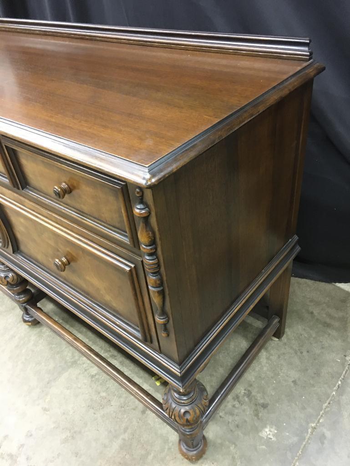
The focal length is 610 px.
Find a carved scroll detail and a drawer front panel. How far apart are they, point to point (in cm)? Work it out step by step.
Carved scroll detail: pixel (151, 260), depth ~ 142.5 cm
Drawer front panel: pixel (73, 189), depth ~ 152.3 cm
Difference in the image plane ~ 26.2 cm
Depth difference = 152.3 - 142.5 = 9.8 cm
Distance = sqrt(difference in the image plane**2 + depth difference**2) = sqrt(26.2**2 + 9.8**2) = 28.0 cm
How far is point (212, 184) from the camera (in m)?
1.474
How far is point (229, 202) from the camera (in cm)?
155.7
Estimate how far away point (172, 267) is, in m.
1.456
